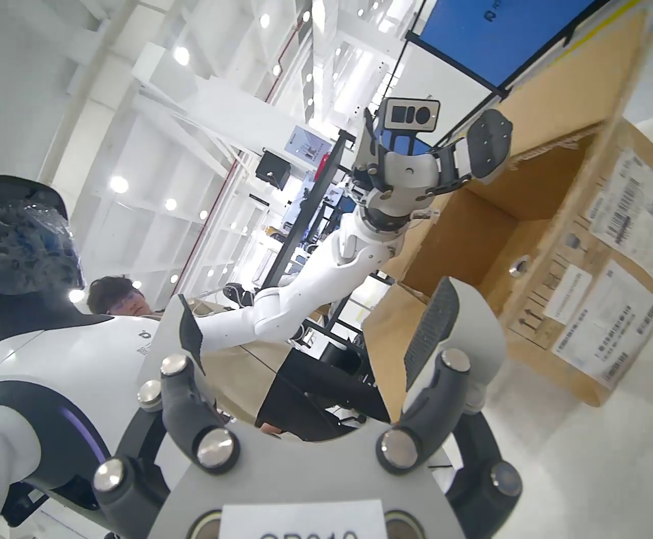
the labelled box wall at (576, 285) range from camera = 8 inches.
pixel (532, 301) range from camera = 8 inches.
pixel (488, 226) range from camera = 20 inches.
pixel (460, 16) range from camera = 73 inches.
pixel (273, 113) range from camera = 167 inches.
